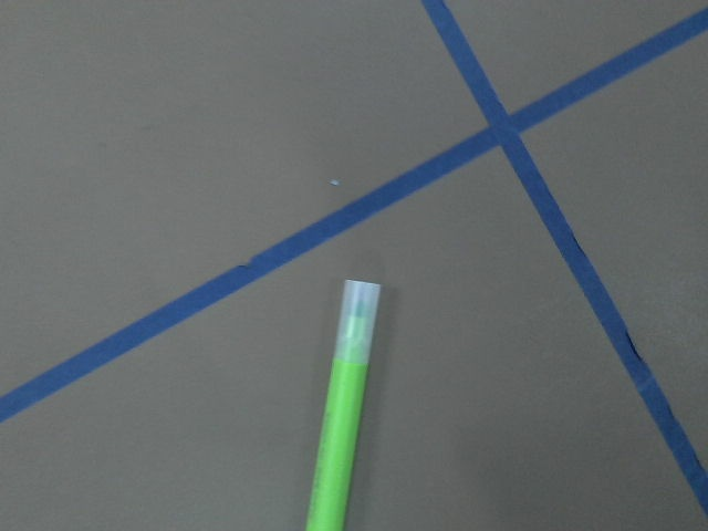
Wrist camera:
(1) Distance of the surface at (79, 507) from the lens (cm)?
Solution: 22.8
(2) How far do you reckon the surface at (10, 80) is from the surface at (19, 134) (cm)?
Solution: 2.5
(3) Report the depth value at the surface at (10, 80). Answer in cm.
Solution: 23.1
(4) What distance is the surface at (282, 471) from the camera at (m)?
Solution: 0.232
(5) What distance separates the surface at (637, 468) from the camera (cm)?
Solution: 24.0
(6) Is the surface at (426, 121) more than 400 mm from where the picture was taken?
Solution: No
